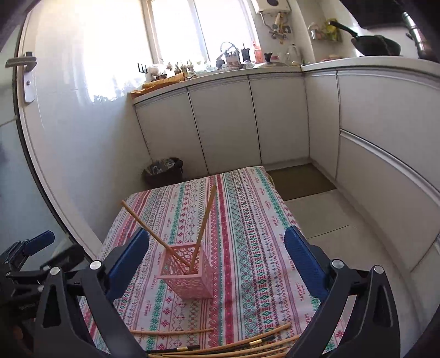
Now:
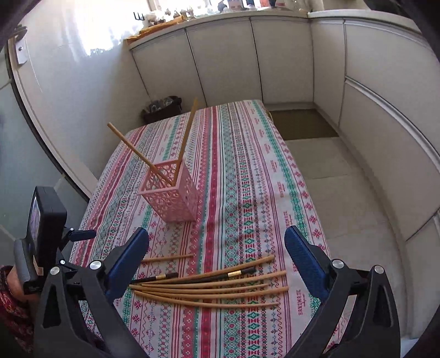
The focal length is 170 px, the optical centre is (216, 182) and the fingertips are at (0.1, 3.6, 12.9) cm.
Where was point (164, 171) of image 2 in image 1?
[181, 253]
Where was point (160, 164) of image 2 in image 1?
[176, 247]
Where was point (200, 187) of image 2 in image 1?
[213, 265]
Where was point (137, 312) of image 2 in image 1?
out of view
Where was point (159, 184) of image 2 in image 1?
[175, 264]
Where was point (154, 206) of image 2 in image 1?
[173, 287]
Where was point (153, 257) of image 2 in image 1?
[172, 330]
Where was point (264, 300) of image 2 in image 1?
out of view
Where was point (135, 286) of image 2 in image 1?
[154, 355]
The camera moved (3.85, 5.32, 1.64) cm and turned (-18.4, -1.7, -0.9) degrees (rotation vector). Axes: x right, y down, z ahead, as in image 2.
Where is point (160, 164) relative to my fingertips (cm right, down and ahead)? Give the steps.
Same point in image 1: (176, 247)
Lens distortion: too large to triangulate
Depth ≈ 30.2 cm
Right of the camera ≈ -10.5 cm
Down from the camera ≈ -3.2 cm
From the fingertips = (right, down, depth) - fingertips = (-10.5, -3.2, 30.2) - (0.1, 3.6, 12.9) = (-10.6, -6.8, 17.3) cm
Between the fingers? no
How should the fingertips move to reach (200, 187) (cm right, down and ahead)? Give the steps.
Same point in image 1: (213, 265)
Lens distortion: too large to triangulate
Depth ≈ 37.4 cm
Right of the camera ≈ -3.7 cm
Down from the camera ≈ 1.3 cm
From the fingertips = (right, down, depth) - fingertips = (-3.7, 1.3, 37.4) - (0.1, 3.6, 12.9) = (-3.8, -2.3, 24.5) cm
Between the fingers? no
